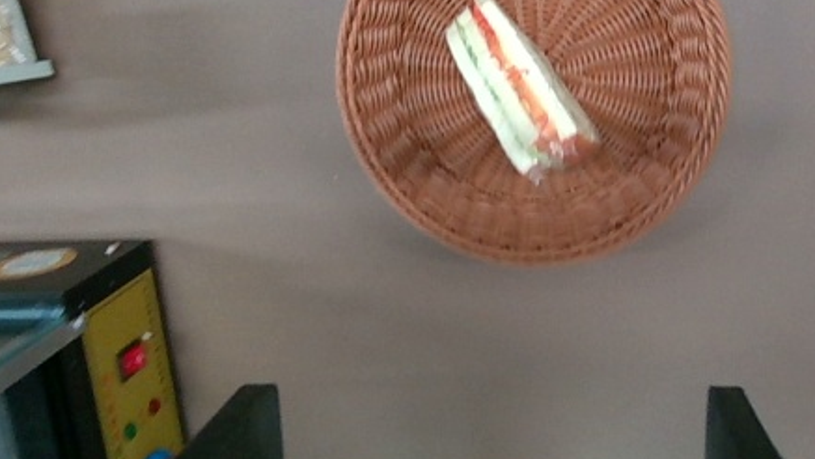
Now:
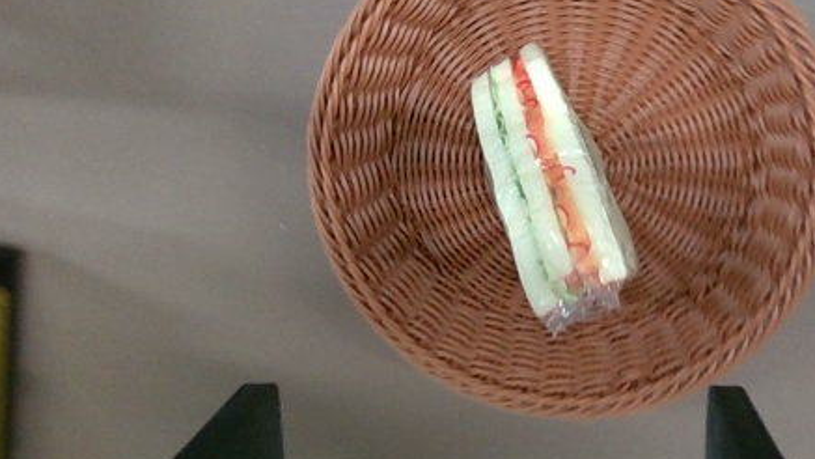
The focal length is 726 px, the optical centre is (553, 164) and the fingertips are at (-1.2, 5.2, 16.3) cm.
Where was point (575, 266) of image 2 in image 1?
[540, 133]
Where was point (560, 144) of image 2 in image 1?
[515, 55]
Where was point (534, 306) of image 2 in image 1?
[521, 171]
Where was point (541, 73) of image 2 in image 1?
[492, 10]
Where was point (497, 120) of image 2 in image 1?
[468, 52]
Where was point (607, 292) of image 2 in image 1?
[565, 145]
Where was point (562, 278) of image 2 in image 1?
[533, 144]
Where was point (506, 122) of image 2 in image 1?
[475, 51]
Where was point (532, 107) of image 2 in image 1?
[490, 35]
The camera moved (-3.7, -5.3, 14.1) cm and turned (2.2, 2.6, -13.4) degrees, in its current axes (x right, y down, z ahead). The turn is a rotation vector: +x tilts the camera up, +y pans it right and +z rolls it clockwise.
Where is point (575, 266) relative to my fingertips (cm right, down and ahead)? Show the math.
Match in image 1: (540, 133)
Lens distortion: small
Corrected for the turn = (540, 133) rotated by (-2.2, -2.6, 13.4) degrees = (512, 155)
Disparity in y = 155 - 266 = -111 px
Pixels from centre = 155 - 164 = -9 px
Depth = (focal length · move down - pixels from centre · move ahead) / disparity = (726 · (-5.3) - (-9) · 14.1) / (-111) = (-3847.8 - (-126.9)) / (-111) = -3720.9 / (-111) = 33.5 cm
Right of the camera = (x - centre x) · depth / focal length = (575 - 553) · 33.5 / 726 = 1.0 cm
Down from the camera = (y - centre y) · depth / focal length = (266 - 164) · 33.5 / 726 = 4.7 cm
Offset = (right, down, depth) - fingertips = (1.0, 4.7, 33.5) - (-1.2, 5.2, 16.3) = (2.2, -0.5, 17.2) cm
Would closing now pinch that exact spot? no
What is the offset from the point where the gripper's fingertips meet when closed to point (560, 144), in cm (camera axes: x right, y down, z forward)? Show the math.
Match in image 1: (515, 55)
Lens distortion: small
Corrected for the turn = (515, 55) rotated by (-2.2, -2.6, 13.4) degrees = (505, 73)
Disparity in y = 73 - 144 = -71 px
Pixels from centre = 73 - 164 = -91 px
Depth = (focal length · move down - pixels from centre · move ahead) / disparity = (726 · (-5.3) - (-91) · 14.1) / (-71) = (-3847.8 - (-1283.1)) / (-71) = -2564.7 / (-71) = 36.1 cm
Right of the camera = (x - centre x) · depth / focal length = (560 - 553) · 36.1 / 726 = 0.3 cm
Down from the camera = (y - centre y) · depth / focal length = (144 - 164) · 36.1 / 726 = -1.0 cm
Offset = (right, down, depth) - fingertips = (0.3, -1.0, 36.1) - (-1.2, 5.2, 16.3) = (1.5, -6.2, 19.8) cm
Would closing now pinch that exact spot? no
